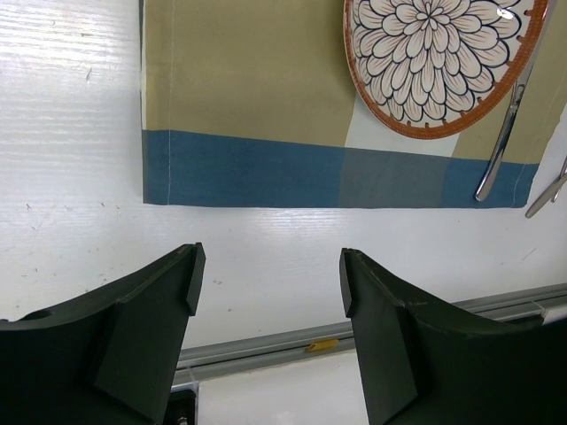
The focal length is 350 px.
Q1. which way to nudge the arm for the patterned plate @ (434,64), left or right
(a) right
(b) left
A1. a

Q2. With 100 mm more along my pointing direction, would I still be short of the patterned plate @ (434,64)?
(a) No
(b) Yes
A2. b

